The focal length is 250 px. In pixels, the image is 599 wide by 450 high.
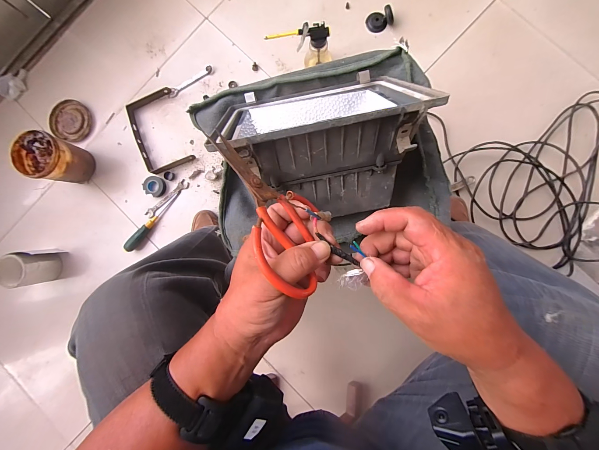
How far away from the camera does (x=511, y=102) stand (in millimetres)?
706

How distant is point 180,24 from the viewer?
0.74m

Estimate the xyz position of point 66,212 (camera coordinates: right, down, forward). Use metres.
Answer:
(-0.714, -0.037, 0.780)

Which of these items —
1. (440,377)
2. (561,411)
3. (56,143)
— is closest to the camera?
(561,411)

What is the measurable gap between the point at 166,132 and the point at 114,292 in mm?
616

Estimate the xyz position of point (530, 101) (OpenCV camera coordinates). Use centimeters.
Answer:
(63.1, -33.7, 69.6)

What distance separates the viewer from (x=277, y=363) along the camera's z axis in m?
0.72

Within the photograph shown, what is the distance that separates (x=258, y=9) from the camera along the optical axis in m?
0.74

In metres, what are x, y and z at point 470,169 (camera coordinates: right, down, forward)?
(0.484, -0.157, 0.720)

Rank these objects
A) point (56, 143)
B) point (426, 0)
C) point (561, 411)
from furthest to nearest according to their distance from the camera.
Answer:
point (426, 0), point (56, 143), point (561, 411)

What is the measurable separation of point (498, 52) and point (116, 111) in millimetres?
1081

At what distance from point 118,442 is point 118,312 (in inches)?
4.32

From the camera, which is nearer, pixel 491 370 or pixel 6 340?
pixel 491 370

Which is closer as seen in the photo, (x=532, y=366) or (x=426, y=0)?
(x=532, y=366)

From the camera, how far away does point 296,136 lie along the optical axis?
0.28 meters

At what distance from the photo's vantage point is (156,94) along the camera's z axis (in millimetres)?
736

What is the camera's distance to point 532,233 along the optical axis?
2.283 feet

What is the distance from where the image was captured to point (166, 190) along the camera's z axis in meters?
0.75

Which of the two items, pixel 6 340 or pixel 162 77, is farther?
pixel 6 340

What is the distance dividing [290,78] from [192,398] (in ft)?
1.42

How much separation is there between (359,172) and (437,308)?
213 mm

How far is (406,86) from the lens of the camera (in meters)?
0.34

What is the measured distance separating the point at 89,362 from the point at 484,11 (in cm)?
110.8
